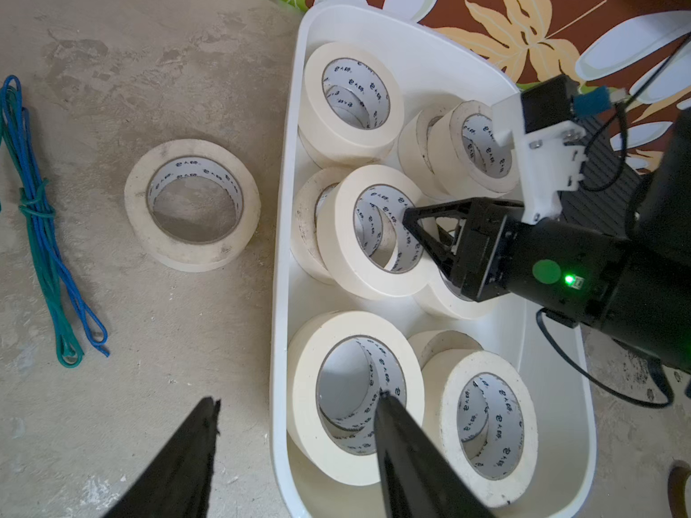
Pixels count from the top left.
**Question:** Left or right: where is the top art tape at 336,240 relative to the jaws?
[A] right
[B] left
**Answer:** [A] right

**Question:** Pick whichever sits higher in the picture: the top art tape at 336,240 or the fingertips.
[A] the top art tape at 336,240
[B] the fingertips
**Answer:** [A] the top art tape at 336,240

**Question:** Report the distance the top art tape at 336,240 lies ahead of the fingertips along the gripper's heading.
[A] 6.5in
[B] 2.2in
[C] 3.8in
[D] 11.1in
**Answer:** [A] 6.5in

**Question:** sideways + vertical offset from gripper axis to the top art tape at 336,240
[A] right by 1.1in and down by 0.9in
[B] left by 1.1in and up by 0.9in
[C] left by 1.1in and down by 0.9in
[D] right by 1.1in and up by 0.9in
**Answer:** [A] right by 1.1in and down by 0.9in

